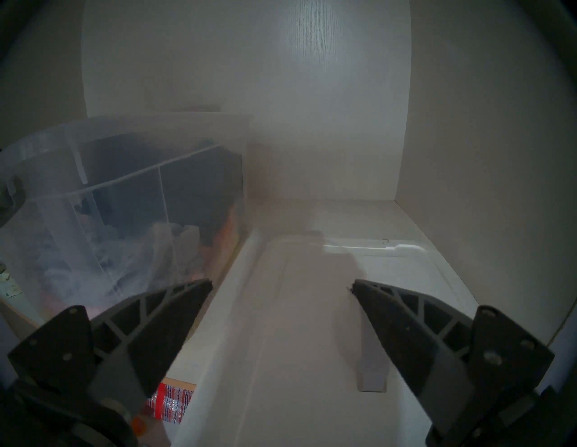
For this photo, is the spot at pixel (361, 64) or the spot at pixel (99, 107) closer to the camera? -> The spot at pixel (361, 64).
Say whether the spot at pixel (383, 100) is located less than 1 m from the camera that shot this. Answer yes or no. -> Yes.
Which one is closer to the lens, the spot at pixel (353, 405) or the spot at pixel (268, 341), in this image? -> The spot at pixel (353, 405).
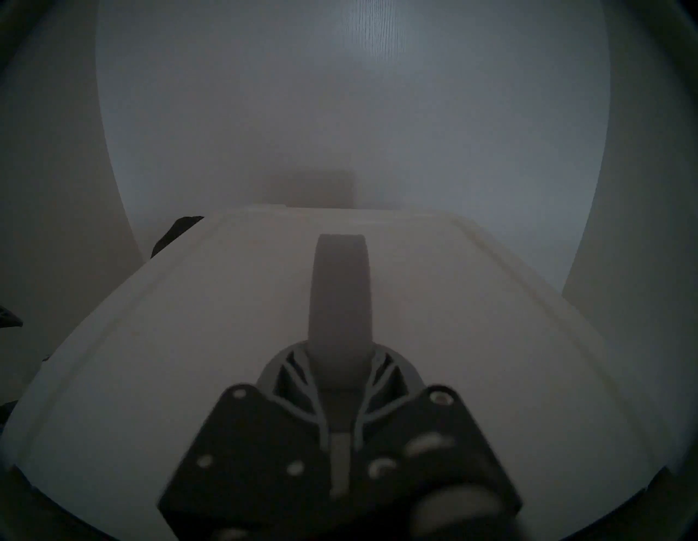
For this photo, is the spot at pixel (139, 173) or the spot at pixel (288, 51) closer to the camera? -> The spot at pixel (288, 51).
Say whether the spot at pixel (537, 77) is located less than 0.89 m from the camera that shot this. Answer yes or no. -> Yes.
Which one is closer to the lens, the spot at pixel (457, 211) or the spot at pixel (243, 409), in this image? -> The spot at pixel (243, 409).
